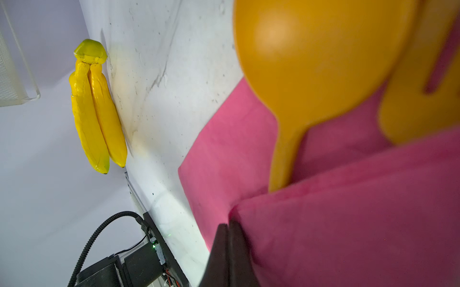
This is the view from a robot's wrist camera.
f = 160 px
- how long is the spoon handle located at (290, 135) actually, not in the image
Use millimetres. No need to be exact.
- About 24 mm.
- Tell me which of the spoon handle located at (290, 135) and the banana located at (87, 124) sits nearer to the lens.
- The spoon handle.
